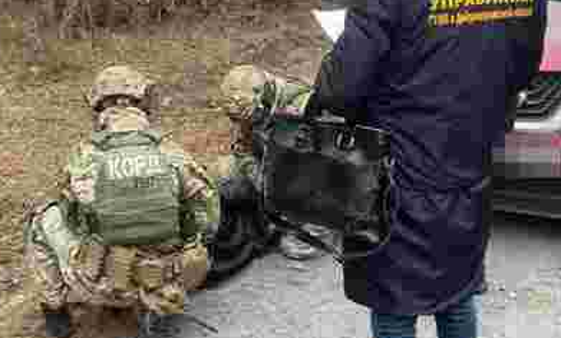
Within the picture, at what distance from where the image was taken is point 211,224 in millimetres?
3071

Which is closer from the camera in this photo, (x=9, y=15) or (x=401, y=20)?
(x=401, y=20)

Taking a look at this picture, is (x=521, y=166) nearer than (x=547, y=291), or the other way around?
(x=521, y=166)

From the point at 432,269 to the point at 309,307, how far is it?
142cm

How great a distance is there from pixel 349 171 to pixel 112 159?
107 centimetres

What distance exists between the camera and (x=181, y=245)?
3011 millimetres

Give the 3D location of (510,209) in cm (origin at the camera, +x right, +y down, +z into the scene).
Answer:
(116, 20, 387)

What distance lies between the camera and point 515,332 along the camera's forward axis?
320cm

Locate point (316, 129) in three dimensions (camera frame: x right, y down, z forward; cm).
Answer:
(10, -11, 207)

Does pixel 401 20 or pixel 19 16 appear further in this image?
pixel 19 16

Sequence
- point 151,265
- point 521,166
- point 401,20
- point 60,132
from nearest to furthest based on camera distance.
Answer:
point 401,20 < point 521,166 < point 151,265 < point 60,132

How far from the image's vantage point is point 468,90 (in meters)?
1.97

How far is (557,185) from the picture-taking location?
3.68 metres

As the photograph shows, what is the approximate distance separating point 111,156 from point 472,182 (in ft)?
4.37

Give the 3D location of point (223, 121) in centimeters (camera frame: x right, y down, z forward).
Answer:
(-49, -41, 641)

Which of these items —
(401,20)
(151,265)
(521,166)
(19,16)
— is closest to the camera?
(401,20)

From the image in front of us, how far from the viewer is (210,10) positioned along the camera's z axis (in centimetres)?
1051

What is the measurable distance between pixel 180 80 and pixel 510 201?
455 cm

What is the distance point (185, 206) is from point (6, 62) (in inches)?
234

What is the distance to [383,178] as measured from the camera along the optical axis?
2.02m

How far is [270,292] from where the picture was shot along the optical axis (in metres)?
3.57

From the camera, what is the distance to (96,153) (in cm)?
283

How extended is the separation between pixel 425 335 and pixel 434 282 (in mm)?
1131
